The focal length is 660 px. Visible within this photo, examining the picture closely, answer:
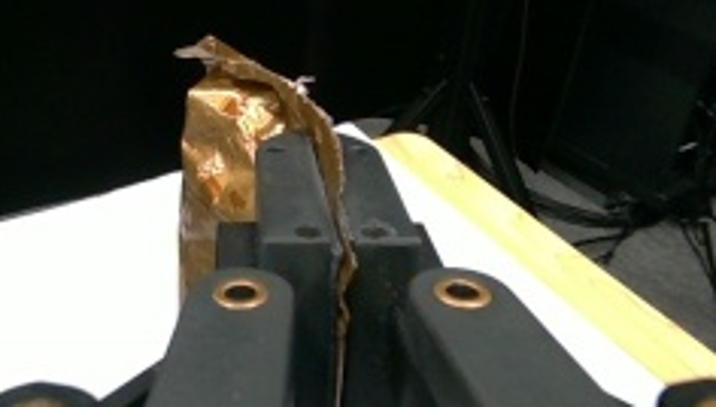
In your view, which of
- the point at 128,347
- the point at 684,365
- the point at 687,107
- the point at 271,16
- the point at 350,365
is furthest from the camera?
the point at 687,107

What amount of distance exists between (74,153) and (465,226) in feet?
3.123

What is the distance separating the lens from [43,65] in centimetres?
108.8

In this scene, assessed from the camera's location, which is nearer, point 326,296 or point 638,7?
point 326,296

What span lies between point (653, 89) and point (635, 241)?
347 millimetres

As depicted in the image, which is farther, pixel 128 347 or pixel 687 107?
pixel 687 107

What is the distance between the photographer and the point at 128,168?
1.313m

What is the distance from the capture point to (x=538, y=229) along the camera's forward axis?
0.549 meters

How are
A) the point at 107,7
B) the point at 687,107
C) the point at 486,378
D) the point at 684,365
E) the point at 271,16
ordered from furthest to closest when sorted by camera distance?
the point at 687,107 > the point at 271,16 > the point at 107,7 > the point at 684,365 > the point at 486,378

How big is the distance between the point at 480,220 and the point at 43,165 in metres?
0.959

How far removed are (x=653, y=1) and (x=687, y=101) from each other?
228 mm

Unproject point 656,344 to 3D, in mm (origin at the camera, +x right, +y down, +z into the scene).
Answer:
(186, 88, 462)

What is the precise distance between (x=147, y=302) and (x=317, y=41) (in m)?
1.070

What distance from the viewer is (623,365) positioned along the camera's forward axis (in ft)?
1.385

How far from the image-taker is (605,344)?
0.433 metres

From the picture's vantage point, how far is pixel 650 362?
44.6cm

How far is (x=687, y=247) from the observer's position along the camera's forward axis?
163.4 cm

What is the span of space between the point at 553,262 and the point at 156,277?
289 mm

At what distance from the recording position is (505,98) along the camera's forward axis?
155.5cm

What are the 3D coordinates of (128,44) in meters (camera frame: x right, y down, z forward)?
(-0.425, -0.295, 1.160)

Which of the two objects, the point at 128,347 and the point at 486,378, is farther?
the point at 128,347

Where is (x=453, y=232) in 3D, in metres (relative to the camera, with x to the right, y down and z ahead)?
(0.069, 0.020, 0.514)

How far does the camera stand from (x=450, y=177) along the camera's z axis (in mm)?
595
